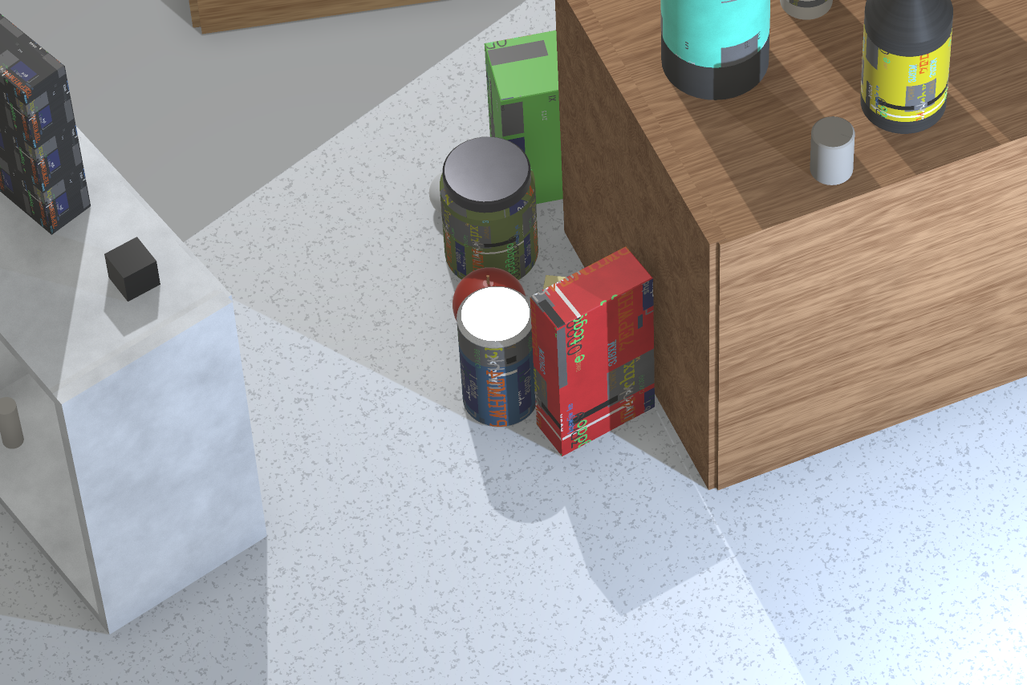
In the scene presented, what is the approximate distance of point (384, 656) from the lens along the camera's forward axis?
11.153ft

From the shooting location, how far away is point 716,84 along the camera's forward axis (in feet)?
10.82

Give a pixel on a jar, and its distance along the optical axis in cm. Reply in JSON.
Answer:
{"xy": [489, 208], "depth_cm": 354.0}

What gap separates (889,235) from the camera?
130.16 inches

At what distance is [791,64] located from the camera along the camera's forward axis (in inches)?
131.23

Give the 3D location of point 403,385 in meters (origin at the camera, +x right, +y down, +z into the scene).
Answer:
(-0.096, 0.038, 3.569)

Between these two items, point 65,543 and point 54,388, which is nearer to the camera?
point 54,388

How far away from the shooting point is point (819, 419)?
3.47 meters

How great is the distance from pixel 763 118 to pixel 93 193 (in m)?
0.54

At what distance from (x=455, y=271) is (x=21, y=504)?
17.43 inches

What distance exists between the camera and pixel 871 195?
3.25m

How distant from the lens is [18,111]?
3157mm

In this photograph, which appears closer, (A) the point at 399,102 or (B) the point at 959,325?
(B) the point at 959,325

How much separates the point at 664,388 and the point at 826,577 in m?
0.22

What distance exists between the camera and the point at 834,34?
3.35 meters

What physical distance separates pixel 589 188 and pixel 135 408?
0.51 m

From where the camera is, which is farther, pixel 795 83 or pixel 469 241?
pixel 469 241

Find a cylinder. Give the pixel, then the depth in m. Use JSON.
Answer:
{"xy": [832, 150], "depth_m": 3.219}

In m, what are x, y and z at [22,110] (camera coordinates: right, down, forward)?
(-0.378, -0.179, 3.149)
